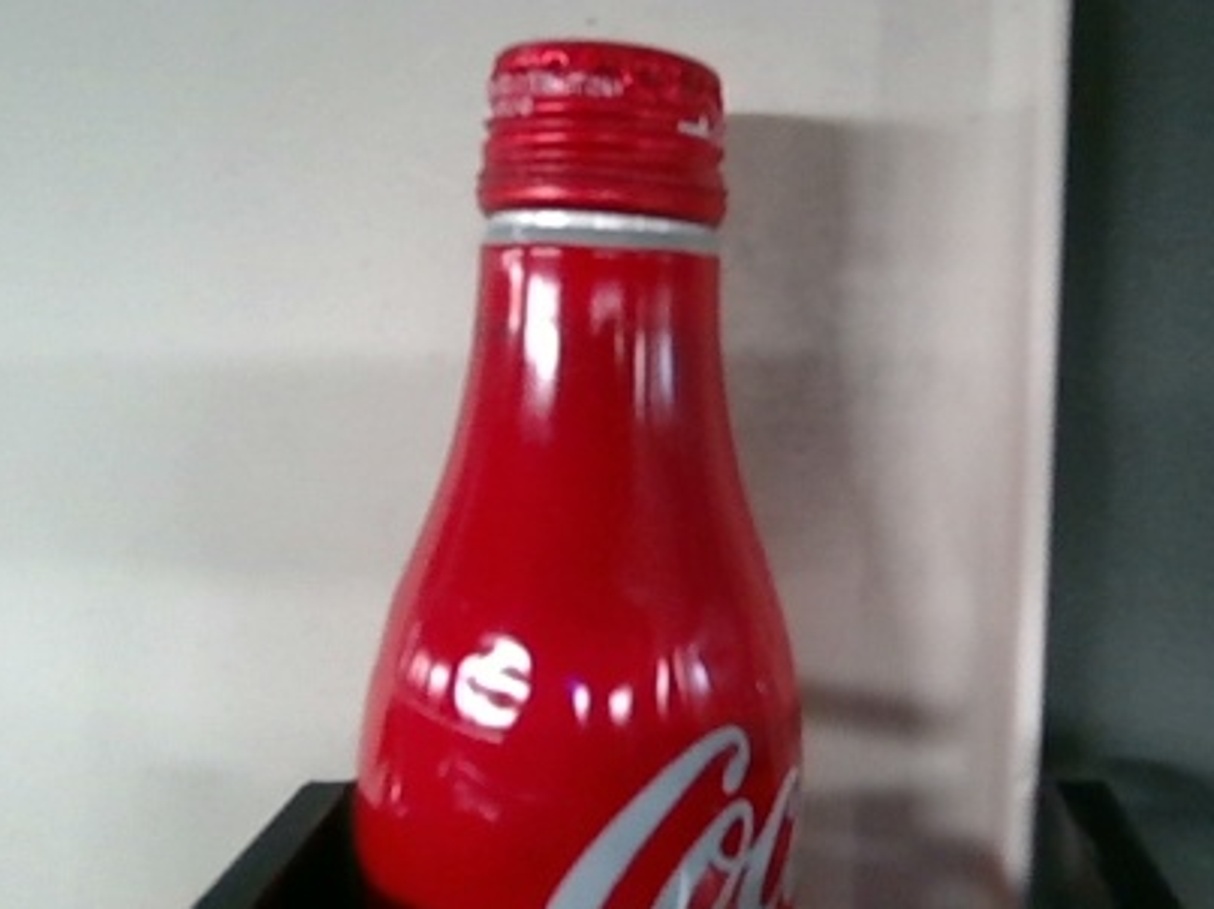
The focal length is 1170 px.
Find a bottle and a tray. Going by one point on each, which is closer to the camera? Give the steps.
Bottle: at (576, 817), depth ~ 11.9 cm
Tray: at (146, 28), depth ~ 18.9 cm
Comparison: 11.9 < 18.9
Closer: bottle
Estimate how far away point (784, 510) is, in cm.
17.2
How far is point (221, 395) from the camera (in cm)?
18.8
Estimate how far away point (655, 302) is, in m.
0.128
